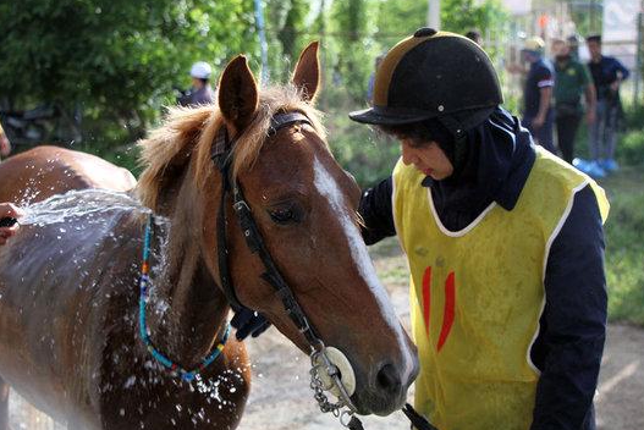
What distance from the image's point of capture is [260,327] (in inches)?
122

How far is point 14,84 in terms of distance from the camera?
1320 cm

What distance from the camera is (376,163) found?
40.6 feet

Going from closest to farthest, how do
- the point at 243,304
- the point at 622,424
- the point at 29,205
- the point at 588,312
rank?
the point at 588,312, the point at 243,304, the point at 29,205, the point at 622,424

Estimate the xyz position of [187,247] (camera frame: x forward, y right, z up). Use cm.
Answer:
(294, -40, -10)

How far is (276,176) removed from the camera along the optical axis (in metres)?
2.57

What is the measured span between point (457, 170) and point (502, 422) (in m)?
0.66

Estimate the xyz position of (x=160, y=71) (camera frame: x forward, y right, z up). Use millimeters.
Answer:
(12426, -2026, 1803)

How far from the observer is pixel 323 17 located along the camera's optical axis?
68.2 feet

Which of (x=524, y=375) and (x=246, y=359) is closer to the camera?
(x=524, y=375)

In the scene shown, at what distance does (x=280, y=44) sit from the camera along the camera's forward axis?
47.8 feet

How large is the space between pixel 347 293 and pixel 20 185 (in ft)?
8.26

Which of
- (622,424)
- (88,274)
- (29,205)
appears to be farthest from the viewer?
(622,424)

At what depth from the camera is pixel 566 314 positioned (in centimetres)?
228

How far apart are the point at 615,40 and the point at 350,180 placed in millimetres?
17388

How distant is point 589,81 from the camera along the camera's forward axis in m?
13.1

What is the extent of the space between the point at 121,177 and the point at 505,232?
8.14 ft

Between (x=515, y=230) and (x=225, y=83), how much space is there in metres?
0.87

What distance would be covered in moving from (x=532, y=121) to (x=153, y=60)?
4.74m

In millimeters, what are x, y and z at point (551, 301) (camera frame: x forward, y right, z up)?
(2324, 544, -204)

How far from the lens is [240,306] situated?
9.19 feet

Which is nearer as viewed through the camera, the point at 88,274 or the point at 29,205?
the point at 88,274

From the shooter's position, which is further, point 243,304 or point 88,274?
point 88,274
